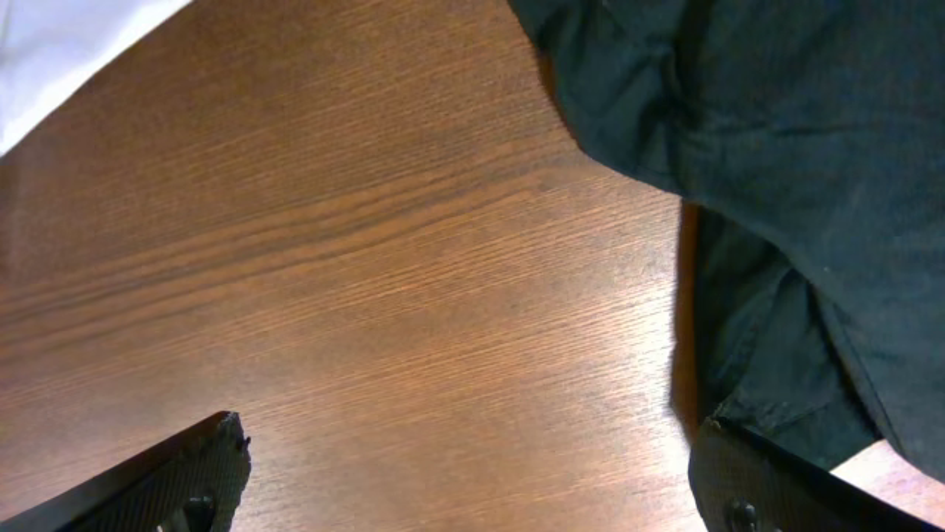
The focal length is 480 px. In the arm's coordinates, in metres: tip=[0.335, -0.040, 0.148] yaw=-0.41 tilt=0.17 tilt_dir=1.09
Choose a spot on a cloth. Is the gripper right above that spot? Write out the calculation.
Cloth: pixel (759, 104)
Spot straight below the gripper: (466, 253)
Gap right in the image: about 0.126 m
Gap up in the image: about 0.073 m
Image right, in the arm's axes = (cos(yaw), sin(yaw)) = (cos(-0.41), sin(-0.41)) = (0.917, -0.399)
Image up, in the arm's axes = (-sin(yaw), cos(yaw)) = (0.399, 0.917)
Move = gap right * image right + gap up * image up = 0.126 * (0.917, -0.399) + 0.073 * (0.399, 0.917) = (0.145, 0.017) m
Target = tip + move = (0.335, -0.040) + (0.145, 0.017) = (0.480, -0.023) m
Length of the move = sqrt(0.145^2 + 0.017^2) = 0.146 m
Lined up (within 0.02 m)? 0.146 >= 0.02, so no
